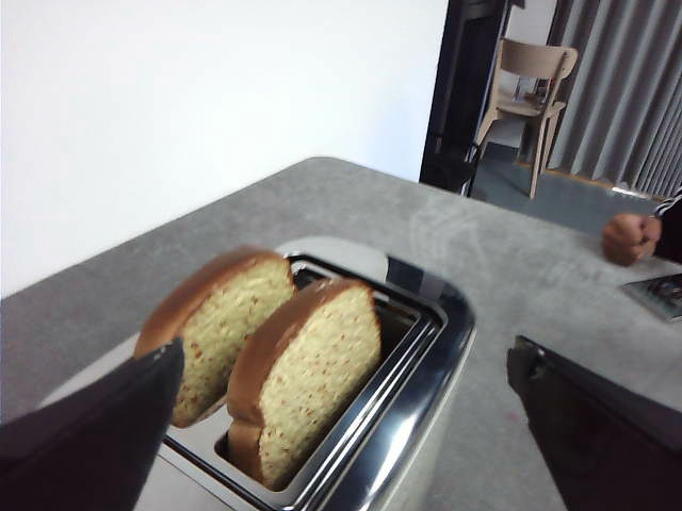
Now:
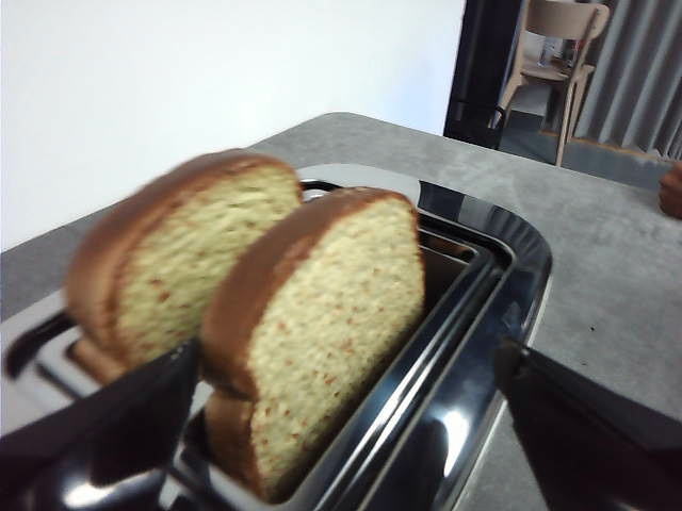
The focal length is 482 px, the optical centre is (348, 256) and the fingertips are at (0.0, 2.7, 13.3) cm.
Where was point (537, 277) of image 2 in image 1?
[460, 337]
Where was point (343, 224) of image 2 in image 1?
[320, 310]
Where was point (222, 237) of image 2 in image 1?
[236, 311]
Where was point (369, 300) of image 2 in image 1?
[338, 356]
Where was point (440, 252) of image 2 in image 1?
[394, 314]
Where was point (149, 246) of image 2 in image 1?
[192, 322]
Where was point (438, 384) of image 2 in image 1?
[383, 415]
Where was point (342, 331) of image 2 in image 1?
[319, 379]
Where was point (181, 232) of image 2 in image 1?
[212, 311]
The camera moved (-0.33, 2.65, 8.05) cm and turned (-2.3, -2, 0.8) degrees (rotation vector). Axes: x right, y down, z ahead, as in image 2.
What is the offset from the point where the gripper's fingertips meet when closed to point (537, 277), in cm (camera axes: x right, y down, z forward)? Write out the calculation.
In image 1: (460, 337)
Lens distortion: small
With the camera's turn undone = (460, 337) rotated by (2.3, 2, -0.8) degrees = (478, 316)
Parallax in x = 478 − 537 = -59 px
Pixels from centre = 478 − 348 = 130 px
Depth = (focal length × move right − pixels from centre × move ahead) ÷ parallax = (482 × (-0.33) − 130 × 8.05) ÷ (-59) = (-159.06 − 1046.5) ÷ (-59) = -1205.56 ÷ (-59) = 20.4 cm
Right of the camera = (x − centre x) × depth ÷ focal length = (537 − 348) × 20.4 ÷ 482 = 8.0 cm
Down from the camera = (y − centre y) × depth ÷ focal length = (277 − 256) × 20.4 ÷ 482 = 0.9 cm
Offset = (right, down, depth) − fingertips = (8.0, 0.9, 20.4) − (0.0, 2.7, 13.3) = (8.0, -1.8, 7.1) cm
Between the fingers? no
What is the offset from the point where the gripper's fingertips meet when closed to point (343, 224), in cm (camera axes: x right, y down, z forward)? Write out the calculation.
In image 1: (320, 310)
Lens distortion: small
With the camera's turn undone = (320, 310) rotated by (2.3, 2, -0.8) degrees = (338, 291)
Parallax in y = 291 − 224 = 67 px
Pixels from centre = 291 − 256 = 35 px
Depth = (focal length × move down − pixels from centre × move ahead) ÷ parallax = (482 × 2.65 − 35 × 8.05) ÷ 67 = (1277.3 − 281.75) ÷ 67 = 995.55 ÷ 67 = 14.9 cm
Right of the camera = (x − centre x) × depth ÷ focal length = (343 − 348) × 14.9 ÷ 482 = -0.2 cm
Down from the camera = (y − centre y) × depth ÷ focal length = (224 − 256) × 14.9 ÷ 482 = -1.0 cm
Offset = (right, down, depth) − fingertips = (-0.2, -1.0, 14.9) − (0.0, 2.7, 13.3) = (-0.2, -3.7, 1.6) cm
Between the fingers? no
